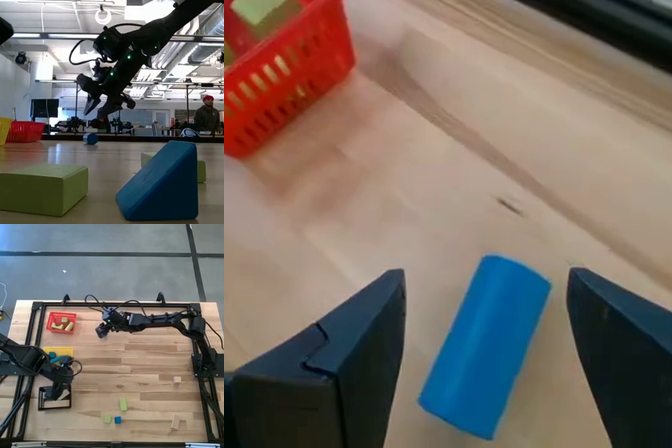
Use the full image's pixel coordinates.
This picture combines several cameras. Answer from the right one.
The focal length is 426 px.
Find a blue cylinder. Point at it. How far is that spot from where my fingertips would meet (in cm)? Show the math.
Where the fingertips would meet: at (493, 286), depth ≈ 10.9 cm
Blue cylinder: at (481, 346), depth ≈ 15.8 cm
Ahead = object depth - fingertip depth = 15.8 - 10.9 = 4.9 cm
Right of the fingertips ≈ 0.1 cm
Down from the fingertips ≈ 3.1 cm
Total distance = sqrt(ahead^2 + right^2 + down^2) = sqrt(4.9^2 + 0.1^2 + 3.1^2) = 5.8 cm
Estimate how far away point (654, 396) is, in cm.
6.9
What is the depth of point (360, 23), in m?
0.276
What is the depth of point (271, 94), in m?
0.226
